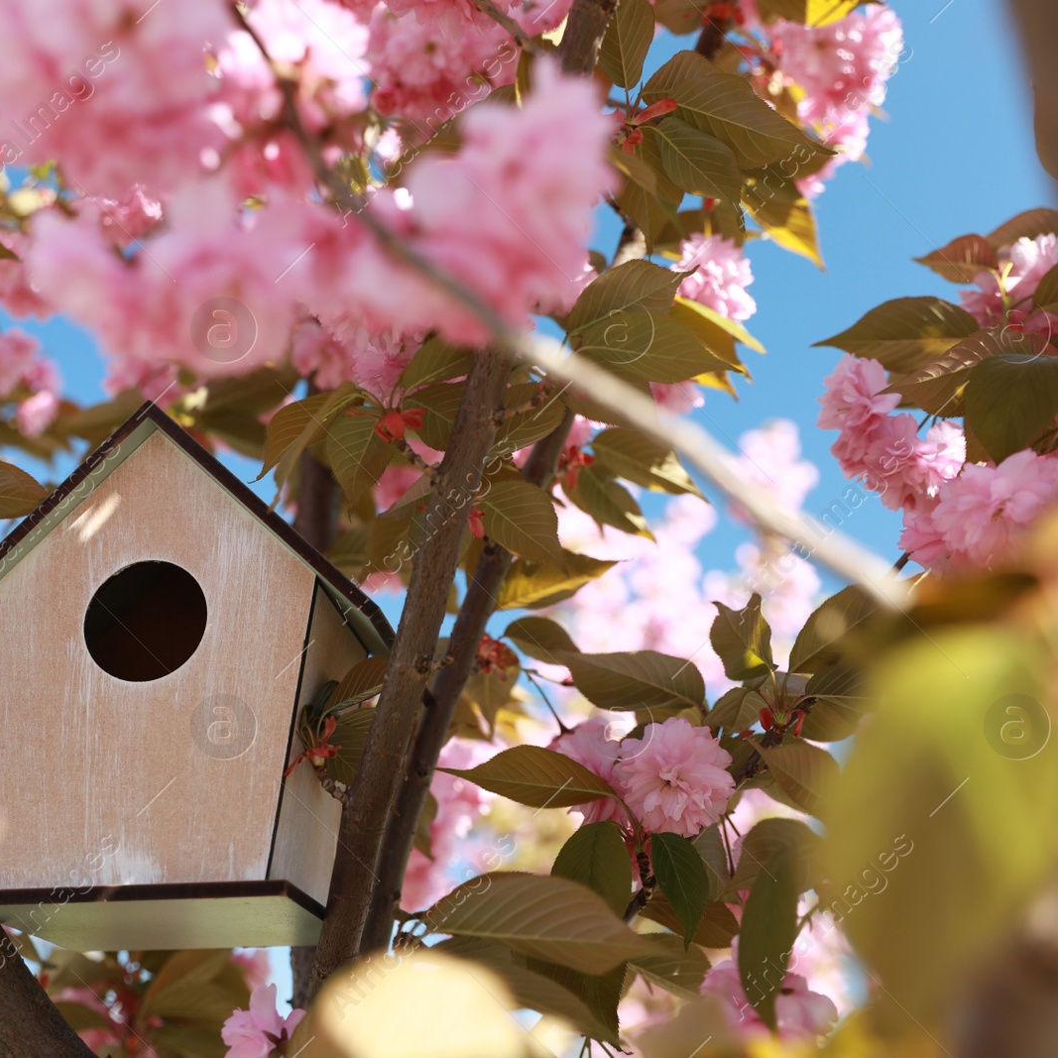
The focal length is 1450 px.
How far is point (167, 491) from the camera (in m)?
0.60
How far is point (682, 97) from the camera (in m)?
0.60
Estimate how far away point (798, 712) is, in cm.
59.6
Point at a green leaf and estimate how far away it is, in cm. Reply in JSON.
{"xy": [954, 806], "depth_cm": 27.0}
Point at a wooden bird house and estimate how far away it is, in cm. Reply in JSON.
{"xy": [157, 705], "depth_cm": 57.8}
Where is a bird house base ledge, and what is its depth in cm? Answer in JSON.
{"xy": [157, 915], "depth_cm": 56.6}
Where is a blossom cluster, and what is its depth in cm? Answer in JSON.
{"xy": [654, 774], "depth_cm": 59.0}
